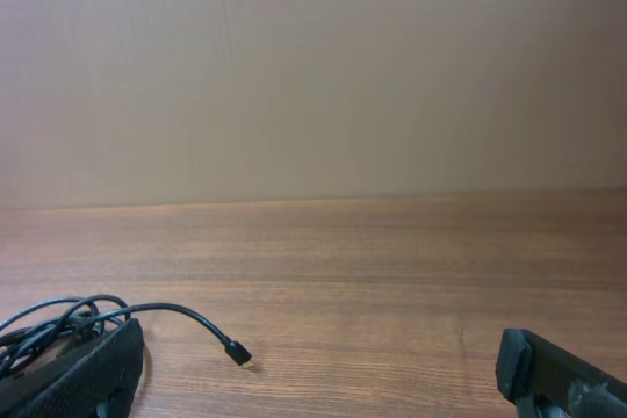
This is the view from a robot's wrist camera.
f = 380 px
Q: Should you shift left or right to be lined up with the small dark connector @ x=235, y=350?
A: left
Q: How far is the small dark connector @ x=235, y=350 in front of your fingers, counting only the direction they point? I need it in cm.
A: 16.9 cm
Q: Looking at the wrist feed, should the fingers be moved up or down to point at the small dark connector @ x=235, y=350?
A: down
